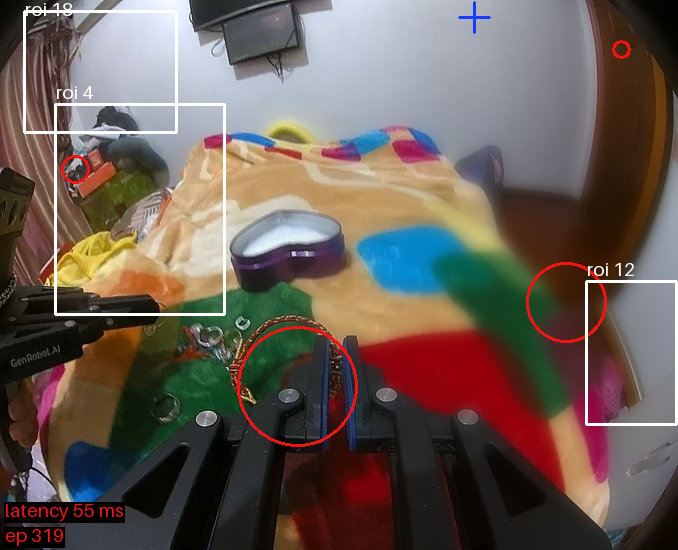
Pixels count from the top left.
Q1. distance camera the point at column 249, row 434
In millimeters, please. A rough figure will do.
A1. 61 millimetres

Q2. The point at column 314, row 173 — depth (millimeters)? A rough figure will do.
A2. 388 millimetres

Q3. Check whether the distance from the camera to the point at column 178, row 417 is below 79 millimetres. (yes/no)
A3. no

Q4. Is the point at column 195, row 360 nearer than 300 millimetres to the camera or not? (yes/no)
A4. yes

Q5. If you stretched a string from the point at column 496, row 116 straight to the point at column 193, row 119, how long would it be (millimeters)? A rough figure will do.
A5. 1818 millimetres

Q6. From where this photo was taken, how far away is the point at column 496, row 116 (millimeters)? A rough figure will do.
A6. 1063 millimetres

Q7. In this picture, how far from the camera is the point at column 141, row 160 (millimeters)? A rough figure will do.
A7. 1267 millimetres

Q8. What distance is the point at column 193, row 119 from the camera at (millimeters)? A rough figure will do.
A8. 1234 millimetres

